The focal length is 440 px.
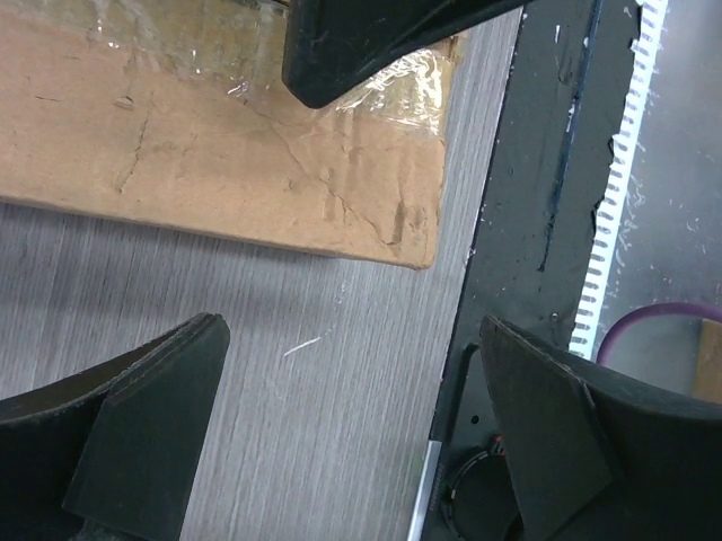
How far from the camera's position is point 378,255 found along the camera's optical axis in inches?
6.49

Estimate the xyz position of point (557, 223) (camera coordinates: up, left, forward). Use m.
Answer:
(0.036, -0.144, 0.324)

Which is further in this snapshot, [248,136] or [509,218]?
[509,218]

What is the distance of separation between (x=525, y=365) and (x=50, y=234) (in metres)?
0.224

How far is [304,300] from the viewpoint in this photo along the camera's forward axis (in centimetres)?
26.3

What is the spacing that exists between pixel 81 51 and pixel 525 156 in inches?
10.59

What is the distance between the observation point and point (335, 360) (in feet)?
0.896

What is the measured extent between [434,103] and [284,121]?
5.8cm

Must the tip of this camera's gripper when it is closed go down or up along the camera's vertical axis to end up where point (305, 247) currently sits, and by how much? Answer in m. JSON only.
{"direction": "up", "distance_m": 0.027}

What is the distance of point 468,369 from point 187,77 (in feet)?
0.803

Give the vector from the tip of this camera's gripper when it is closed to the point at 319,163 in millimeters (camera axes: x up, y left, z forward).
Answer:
(58, 12, 11)

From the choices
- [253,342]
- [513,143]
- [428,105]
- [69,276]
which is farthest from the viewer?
[513,143]

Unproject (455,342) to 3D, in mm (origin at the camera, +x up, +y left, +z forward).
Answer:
(-47, -64, 303)

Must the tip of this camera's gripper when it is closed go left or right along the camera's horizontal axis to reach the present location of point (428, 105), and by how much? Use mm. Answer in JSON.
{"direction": "right", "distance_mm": 29}

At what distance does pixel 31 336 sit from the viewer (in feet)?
0.708

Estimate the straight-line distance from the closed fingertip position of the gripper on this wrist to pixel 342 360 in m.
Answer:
0.131

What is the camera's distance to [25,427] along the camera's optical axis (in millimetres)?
61

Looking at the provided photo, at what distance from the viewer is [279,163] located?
15.5 centimetres

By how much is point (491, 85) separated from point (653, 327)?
24.4 cm

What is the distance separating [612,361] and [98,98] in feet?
1.244

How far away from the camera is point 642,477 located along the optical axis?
67mm

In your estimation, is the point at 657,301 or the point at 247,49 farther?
the point at 657,301

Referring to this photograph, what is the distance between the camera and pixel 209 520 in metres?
0.253

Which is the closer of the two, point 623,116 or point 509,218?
point 509,218

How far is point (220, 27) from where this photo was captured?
0.145m

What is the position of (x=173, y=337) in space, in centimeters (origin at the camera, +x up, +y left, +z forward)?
(-1.8, 5.1, 12.0)

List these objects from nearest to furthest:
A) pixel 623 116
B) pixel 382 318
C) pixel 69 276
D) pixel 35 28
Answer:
pixel 35 28 → pixel 69 276 → pixel 382 318 → pixel 623 116
